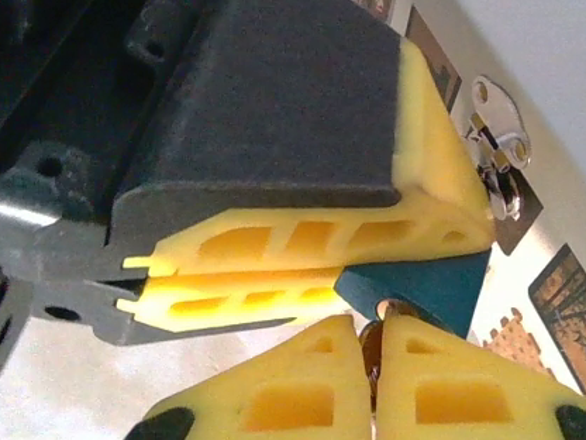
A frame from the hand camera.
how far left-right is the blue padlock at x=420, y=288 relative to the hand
0.9 centimeters to the right

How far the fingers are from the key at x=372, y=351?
1.5 centimeters

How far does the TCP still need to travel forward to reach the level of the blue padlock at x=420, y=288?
0.7 centimeters

